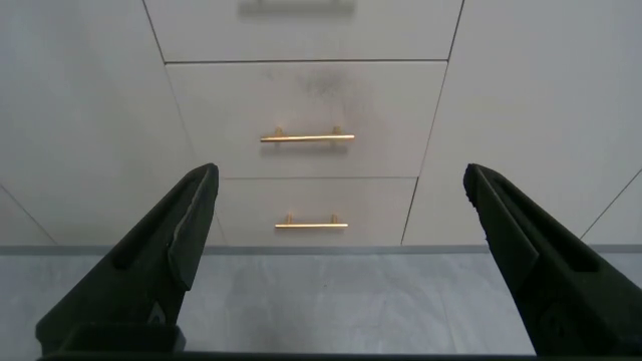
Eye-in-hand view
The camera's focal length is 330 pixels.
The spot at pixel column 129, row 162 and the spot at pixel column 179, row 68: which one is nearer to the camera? the spot at pixel column 179, row 68
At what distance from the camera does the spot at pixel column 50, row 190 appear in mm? 631 mm
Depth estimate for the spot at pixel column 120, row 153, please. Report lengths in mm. 568 mm
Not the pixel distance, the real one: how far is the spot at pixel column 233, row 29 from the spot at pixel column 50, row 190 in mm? 503 mm
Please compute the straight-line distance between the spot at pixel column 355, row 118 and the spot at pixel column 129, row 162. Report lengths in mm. 402 mm
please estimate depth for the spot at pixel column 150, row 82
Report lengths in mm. 477 mm
